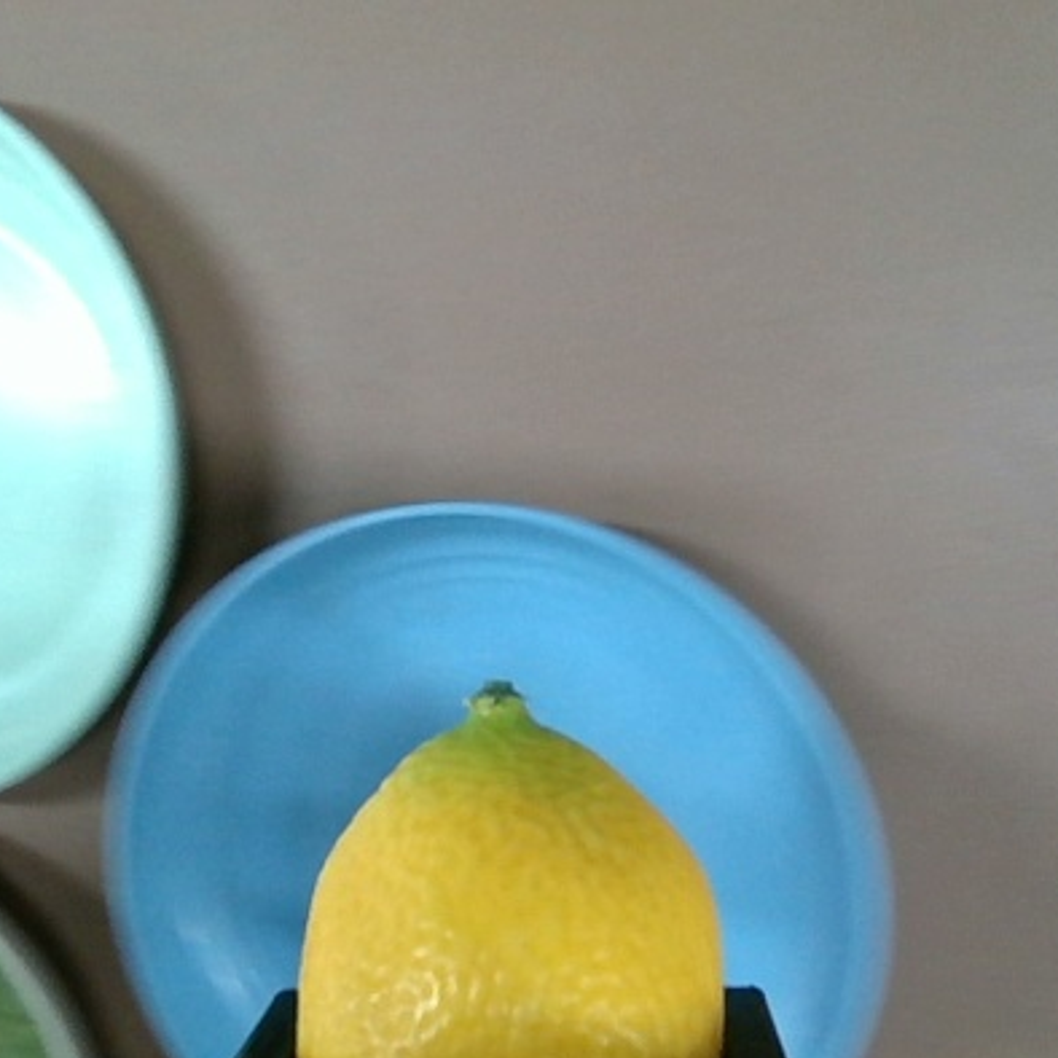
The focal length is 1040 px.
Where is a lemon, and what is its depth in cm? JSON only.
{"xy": [514, 978], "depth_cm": 12.3}
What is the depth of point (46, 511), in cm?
28.2
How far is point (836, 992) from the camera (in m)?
0.249
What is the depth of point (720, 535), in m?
0.254
